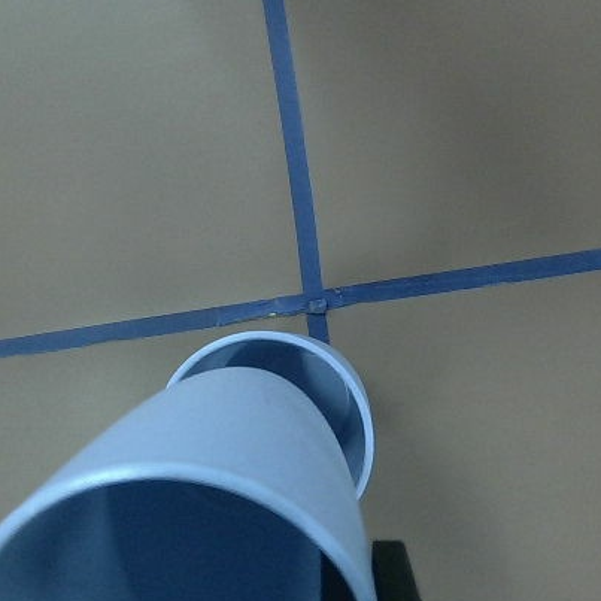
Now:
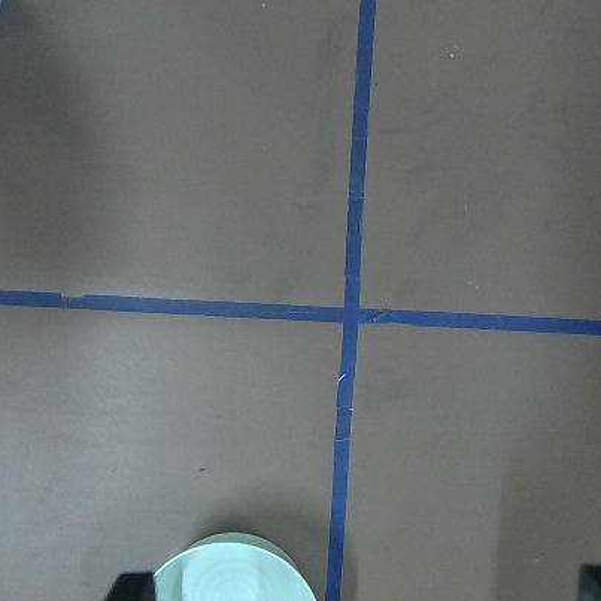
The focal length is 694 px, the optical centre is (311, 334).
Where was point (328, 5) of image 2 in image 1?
out of view
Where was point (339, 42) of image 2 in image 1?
out of view
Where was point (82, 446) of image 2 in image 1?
out of view
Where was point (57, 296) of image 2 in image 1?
out of view
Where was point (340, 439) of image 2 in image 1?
out of view
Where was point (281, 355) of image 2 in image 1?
out of view
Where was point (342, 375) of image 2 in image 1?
out of view
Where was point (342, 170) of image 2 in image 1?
out of view
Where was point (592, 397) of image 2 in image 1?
out of view
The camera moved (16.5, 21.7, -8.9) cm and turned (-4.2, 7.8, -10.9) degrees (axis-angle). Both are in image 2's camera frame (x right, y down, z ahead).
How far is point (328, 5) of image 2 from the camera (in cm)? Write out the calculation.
In image 1: out of view, so can't triangulate
Depth by eye ≈ 43.7 cm
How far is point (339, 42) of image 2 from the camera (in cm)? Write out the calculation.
In image 1: out of view, so can't triangulate
Depth by eye ≈ 44.0 cm
